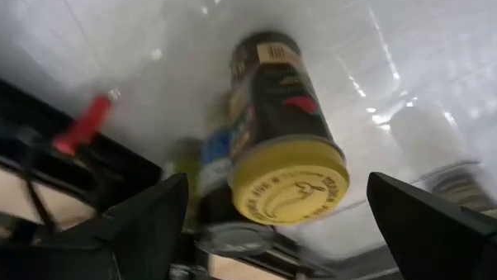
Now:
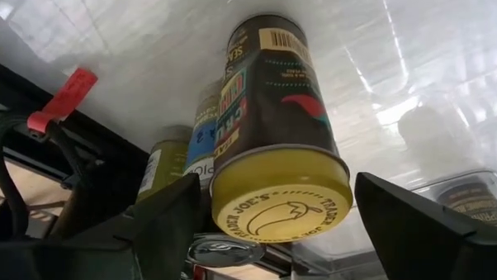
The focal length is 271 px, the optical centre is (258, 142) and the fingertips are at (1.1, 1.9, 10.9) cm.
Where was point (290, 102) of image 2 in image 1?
[289, 103]
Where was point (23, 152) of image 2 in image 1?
[52, 174]
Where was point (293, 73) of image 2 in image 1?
[289, 79]
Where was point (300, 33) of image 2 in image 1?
[294, 45]
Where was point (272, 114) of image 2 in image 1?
[276, 114]
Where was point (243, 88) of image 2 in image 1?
[249, 96]
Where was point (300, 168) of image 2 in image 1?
[302, 153]
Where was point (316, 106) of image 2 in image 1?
[312, 104]
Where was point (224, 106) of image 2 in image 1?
[234, 114]
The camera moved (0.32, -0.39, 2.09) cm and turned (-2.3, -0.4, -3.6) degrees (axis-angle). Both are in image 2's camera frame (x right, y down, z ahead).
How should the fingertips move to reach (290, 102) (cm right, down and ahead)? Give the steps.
Match in image 1: (289, 103)
Lens distortion: small
With the camera's turn undone = (289, 103) rotated by (2.3, 0.4, 3.6) degrees = (294, 94)
Shift in y = 94 - 102 = -8 px, too small to triangulate
Depth by eye ≈ 9.7 cm
Right of the camera = (x - centre x) * depth / focal length = (290 - 258) * 9.7 / 271 = 1.1 cm
Down from the camera = (y - centre y) * depth / focal length = (102 - 142) * 9.7 / 271 = -1.4 cm
From the fingertips = (right, down, depth) - fingertips = (1.1, -1.4, 9.7) - (1.1, 1.9, 10.9) = (0.0, -3.3, -1.2) cm
Between the fingers? no
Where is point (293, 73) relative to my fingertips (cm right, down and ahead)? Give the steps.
Match in image 1: (289, 79)
Lens distortion: small
With the camera's turn undone = (289, 79) rotated by (2.3, 0.4, 3.6) degrees = (296, 70)
Shift in x = 296 - 293 = 3 px, too small to triangulate
Depth by eye ≈ 11.1 cm
Right of the camera = (x - centre x) * depth / focal length = (293 - 258) * 11.1 / 271 = 1.4 cm
Down from the camera = (y - centre y) * depth / focal length = (73 - 142) * 11.1 / 271 = -2.8 cm
From the fingertips = (right, down, depth) - fingertips = (1.4, -2.8, 11.1) - (1.1, 1.9, 10.9) = (0.3, -4.7, 0.2) cm
Between the fingers? no
